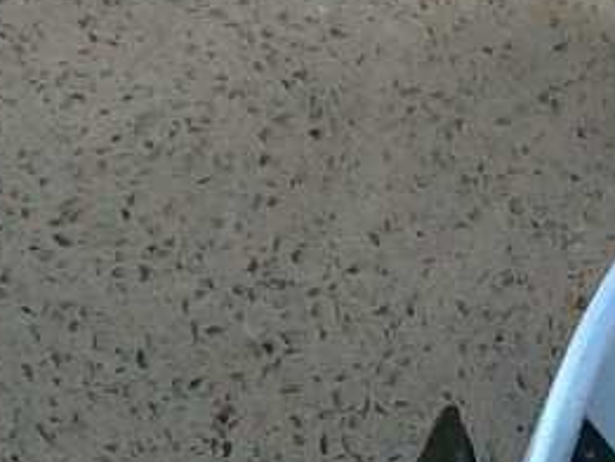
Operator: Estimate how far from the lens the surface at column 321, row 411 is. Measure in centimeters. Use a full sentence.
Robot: The surface at column 321, row 411 sits 15.1 centimeters from the camera.
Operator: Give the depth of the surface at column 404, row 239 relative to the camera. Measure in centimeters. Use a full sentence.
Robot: Along the camera's viewing axis, the surface at column 404, row 239 is 16.2 centimeters out.
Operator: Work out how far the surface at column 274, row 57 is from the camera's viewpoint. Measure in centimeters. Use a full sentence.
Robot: From where the picture was taken, the surface at column 274, row 57 is about 17.5 centimeters away.
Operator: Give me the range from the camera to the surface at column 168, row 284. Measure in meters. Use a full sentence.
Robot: In this image, the depth of the surface at column 168, row 284 is roughly 0.157 meters.
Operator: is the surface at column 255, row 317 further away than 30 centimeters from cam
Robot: No
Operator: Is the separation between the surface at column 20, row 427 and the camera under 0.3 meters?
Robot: Yes
